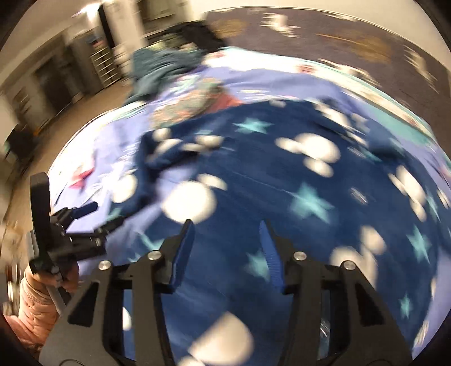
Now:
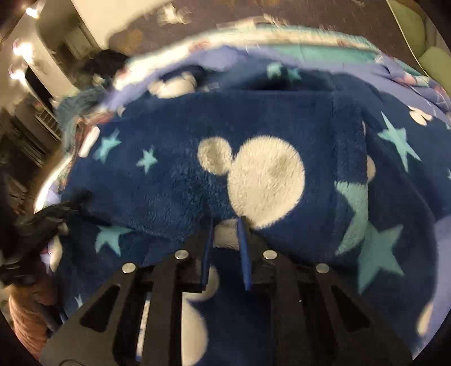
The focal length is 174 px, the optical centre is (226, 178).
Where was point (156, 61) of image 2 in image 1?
[260, 62]
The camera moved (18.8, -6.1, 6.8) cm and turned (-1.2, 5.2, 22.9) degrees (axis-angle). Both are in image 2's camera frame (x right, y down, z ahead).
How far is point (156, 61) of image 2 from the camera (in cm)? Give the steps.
Match in image 1: (260, 62)
Lens distortion: too large to triangulate
Depth ≈ 63.7 cm
